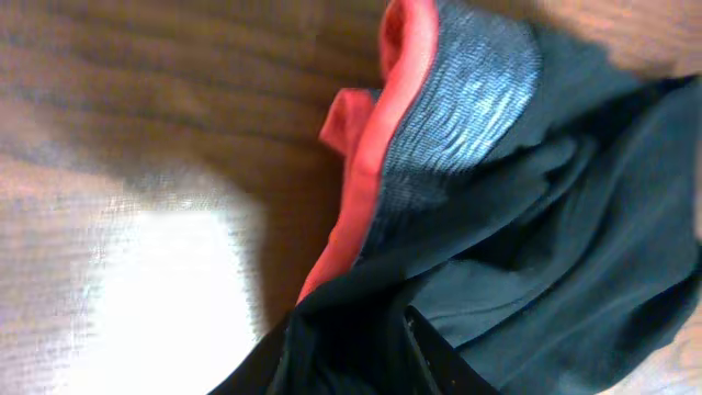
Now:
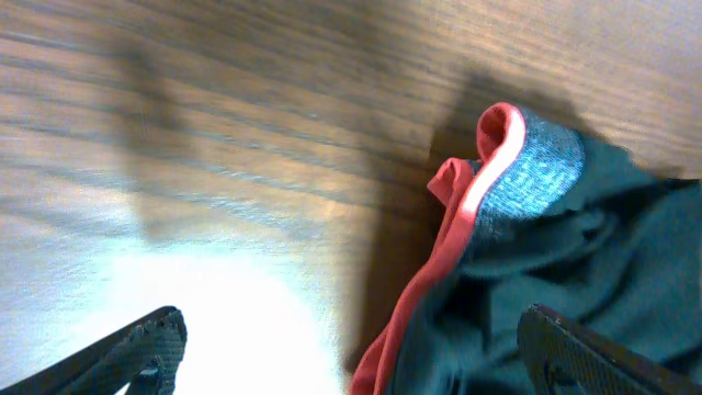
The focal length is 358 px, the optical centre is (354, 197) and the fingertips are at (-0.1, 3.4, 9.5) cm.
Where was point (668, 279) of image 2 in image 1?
[658, 211]
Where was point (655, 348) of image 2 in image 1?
[640, 292]
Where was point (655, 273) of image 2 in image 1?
[645, 206]
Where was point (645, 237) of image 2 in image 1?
[632, 161]
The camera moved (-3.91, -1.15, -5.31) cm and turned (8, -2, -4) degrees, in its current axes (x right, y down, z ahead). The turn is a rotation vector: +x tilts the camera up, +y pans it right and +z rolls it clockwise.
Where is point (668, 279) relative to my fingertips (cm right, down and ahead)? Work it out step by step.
Same point in image 1: (658, 211)
Lens distortion: small
Without the rotation = (658, 211) rotated by (-8, 2, 4) degrees = (683, 286)
Shift in x = 683 - 668 = 15 px
Pixels from centre = 683 - 354 = 329 px
Depth = (focal length * move right - pixels from centre * move ahead) / shift = (358 * (-3.91) - 329 * (-5.31)) / 15 = (-1399.78 - (-1746.99)) / 15 = 347.21 / 15 = 23.1 cm
Right of the camera ≈ 20.6 cm
Down from the camera ≈ 5.4 cm
From the fingertips = (right, down, depth) - fingertips = (20.6, 5.4, 23.1) - (-0.1, 3.4, 9.5) = (20.7, 2.0, 13.6) cm
If I closed now, would that point be between the fingertips? no
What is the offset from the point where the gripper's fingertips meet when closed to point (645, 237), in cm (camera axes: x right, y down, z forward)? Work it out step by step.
Same point in image 1: (632, 161)
Lens distortion: small, but there's too little parallax to triangulate reliably
Depth by eye ≈ 21.5 cm
Right of the camera ≈ 17.8 cm
Down from the camera ≈ 2.4 cm
From the fingertips = (right, down, depth) - fingertips = (17.8, 2.4, 21.5) - (-0.1, 3.4, 9.5) = (17.9, -1.0, 12.0) cm
If I closed now, would that point be between the fingertips? no
